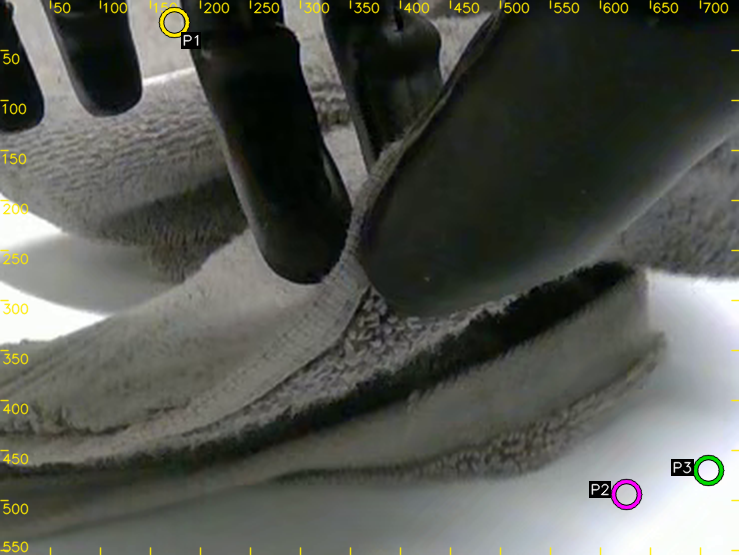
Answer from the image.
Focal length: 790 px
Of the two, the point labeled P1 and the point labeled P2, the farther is the point labeled P1.
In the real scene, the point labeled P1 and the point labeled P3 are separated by 32.4 in, point to point.
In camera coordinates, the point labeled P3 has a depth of 8.5 in.
